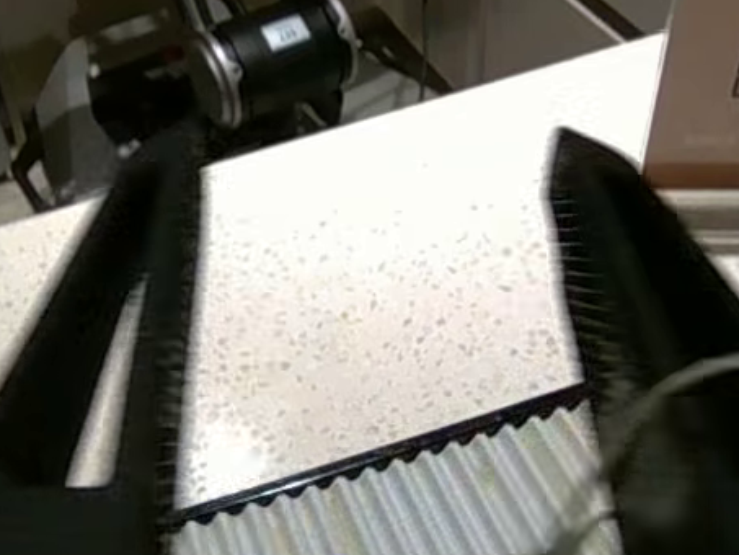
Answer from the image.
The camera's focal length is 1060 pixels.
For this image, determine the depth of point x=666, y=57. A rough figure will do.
about 0.40 m
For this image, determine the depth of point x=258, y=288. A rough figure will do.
about 0.42 m
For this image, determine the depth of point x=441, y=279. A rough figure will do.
about 0.42 m
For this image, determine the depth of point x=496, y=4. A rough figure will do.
about 1.48 m
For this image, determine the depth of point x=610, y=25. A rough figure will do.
about 1.26 m
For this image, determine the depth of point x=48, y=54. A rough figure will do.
about 1.72 m
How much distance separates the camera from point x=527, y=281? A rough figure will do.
about 0.42 m
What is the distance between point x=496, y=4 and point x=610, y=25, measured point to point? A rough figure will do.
about 0.26 m
